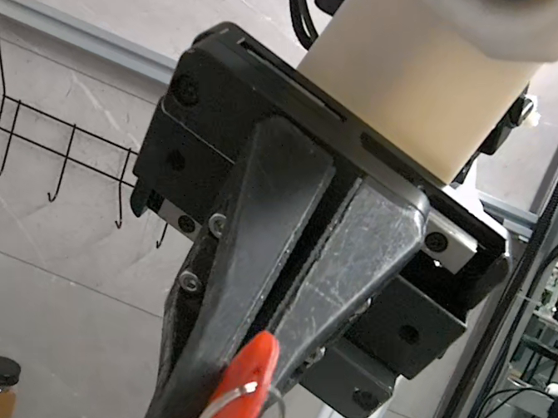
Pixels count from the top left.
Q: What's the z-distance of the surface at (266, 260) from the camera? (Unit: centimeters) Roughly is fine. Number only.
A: 12
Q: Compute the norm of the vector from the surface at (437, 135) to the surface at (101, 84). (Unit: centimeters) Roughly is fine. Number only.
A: 66
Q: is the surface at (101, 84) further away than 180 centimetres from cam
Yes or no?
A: no
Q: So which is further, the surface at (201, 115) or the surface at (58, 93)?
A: surface at (58, 93)
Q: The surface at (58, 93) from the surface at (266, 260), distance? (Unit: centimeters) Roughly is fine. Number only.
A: 70
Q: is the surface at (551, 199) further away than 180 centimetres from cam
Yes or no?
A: no
